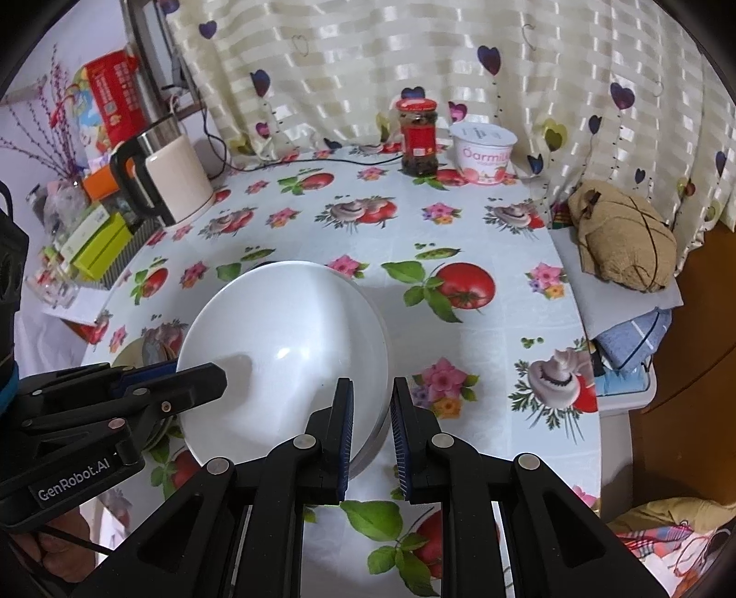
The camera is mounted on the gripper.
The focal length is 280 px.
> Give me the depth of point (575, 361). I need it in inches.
It's about 8.6 inches away.
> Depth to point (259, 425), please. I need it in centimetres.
The depth is 15.5 centimetres.
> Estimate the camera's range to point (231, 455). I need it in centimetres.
Point (231, 455) sits about 12.8 centimetres away.
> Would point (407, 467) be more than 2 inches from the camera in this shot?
yes
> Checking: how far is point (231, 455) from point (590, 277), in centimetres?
Roughly 63.1 centimetres.
